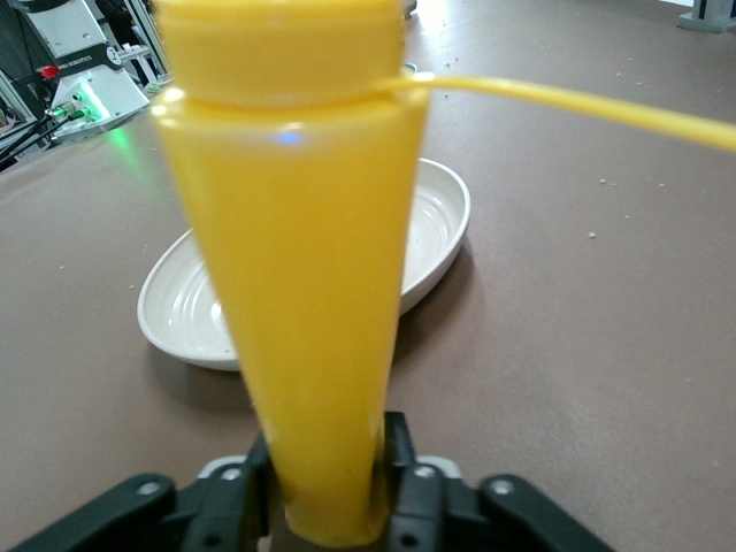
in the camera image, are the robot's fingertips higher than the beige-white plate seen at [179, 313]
no

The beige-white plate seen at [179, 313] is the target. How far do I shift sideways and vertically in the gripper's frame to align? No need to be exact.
left: 10cm, then up: 3cm

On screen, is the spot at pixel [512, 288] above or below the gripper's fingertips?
above

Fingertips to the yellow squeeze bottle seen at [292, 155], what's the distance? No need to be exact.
roughly 13cm

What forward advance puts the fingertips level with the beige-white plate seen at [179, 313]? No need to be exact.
roughly 9cm

